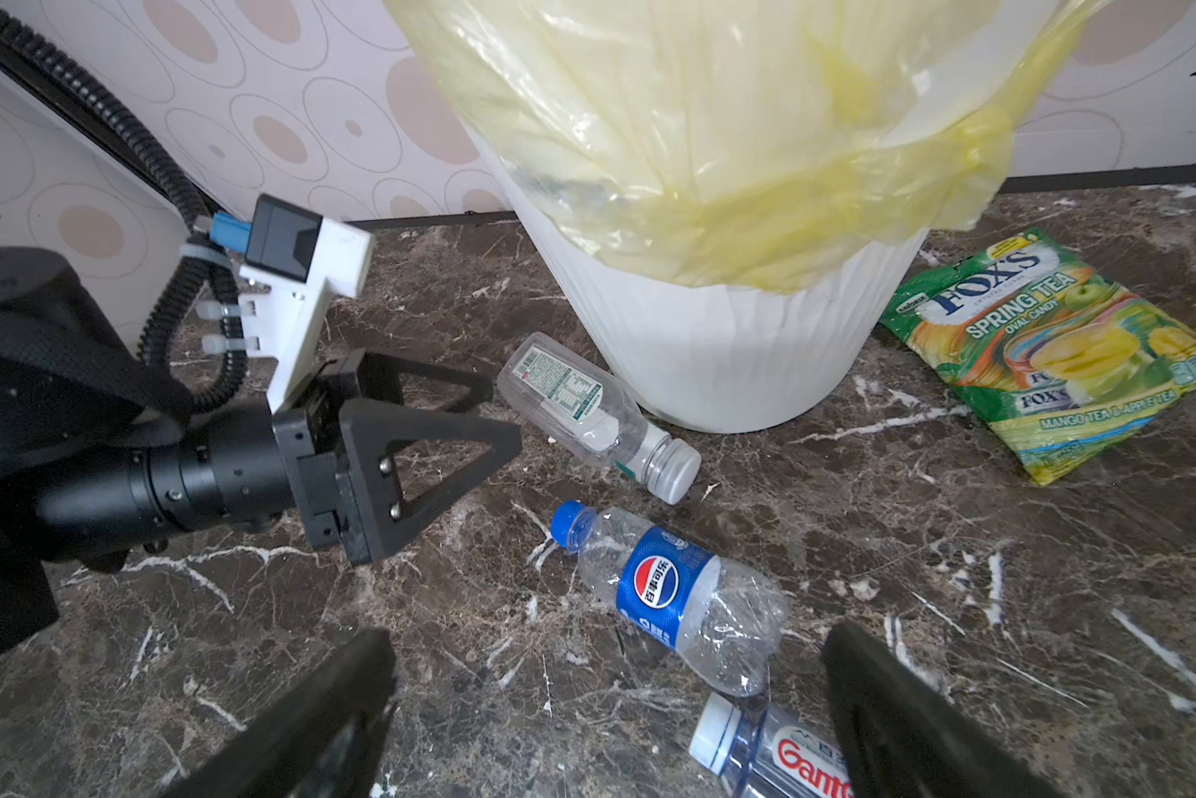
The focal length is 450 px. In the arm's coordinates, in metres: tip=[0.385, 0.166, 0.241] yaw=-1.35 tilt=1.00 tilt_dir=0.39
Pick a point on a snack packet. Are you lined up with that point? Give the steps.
Snack packet: at (1068, 361)
Spot straight below the gripper: (688, 656)
Gap right in the picture ≈ 0.246 m
Gap up in the picture ≈ 0.146 m
Picture right, in the arm's axes = (cos(yaw), sin(yaw)) = (cos(-1.35), sin(-1.35)) = (0.219, -0.976)
Picture up, in the arm's axes = (-sin(yaw), cos(yaw)) = (0.976, 0.219)
Move = gap right · picture right + gap up · picture up = 0.246 · (0.219, -0.976) + 0.146 · (0.976, 0.219) = (0.196, -0.208) m
Target = tip + move = (0.385, 0.166) + (0.196, -0.208) = (0.581, -0.042) m
Length of the move = √(0.196² + (-0.208)²) = 0.286 m
Lined up (within 0.02 m)? 0.286 ≥ 0.02, so no
